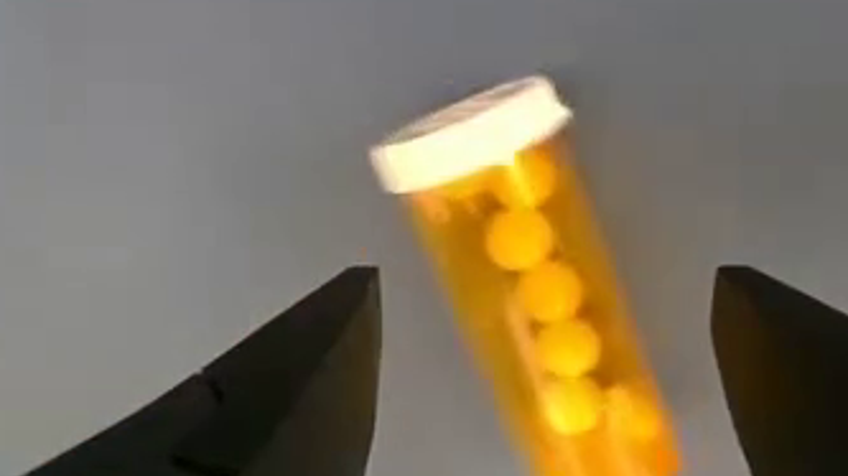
What is the lateral distance, with direction, from the gripper tips to the orange bottle at 533,301? Answer in a sentence. Taken left-right from the claw, the orange bottle at 533,301 is located 0.4 centimetres to the left.
How far forward of the tool tip is the orange bottle at 533,301, along the tool axis? Answer in a sentence. Looking down the gripper's axis, the fingertips are behind the orange bottle at 533,301 by 0.7 centimetres.
